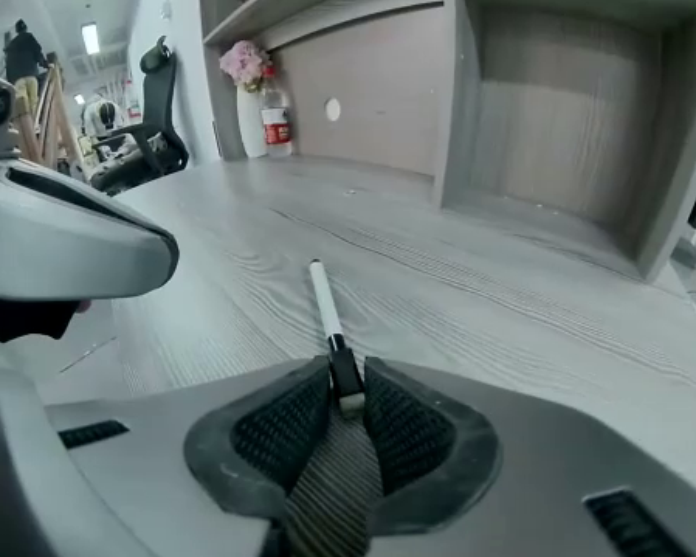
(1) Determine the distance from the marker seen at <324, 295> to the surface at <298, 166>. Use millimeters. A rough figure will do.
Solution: About 397 mm
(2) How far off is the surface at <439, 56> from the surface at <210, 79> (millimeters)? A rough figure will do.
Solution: About 570 mm
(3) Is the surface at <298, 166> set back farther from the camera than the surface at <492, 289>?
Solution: Yep
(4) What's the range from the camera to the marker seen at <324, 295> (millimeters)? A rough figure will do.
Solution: About 153 mm
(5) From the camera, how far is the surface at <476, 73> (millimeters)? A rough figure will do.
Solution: About 209 mm
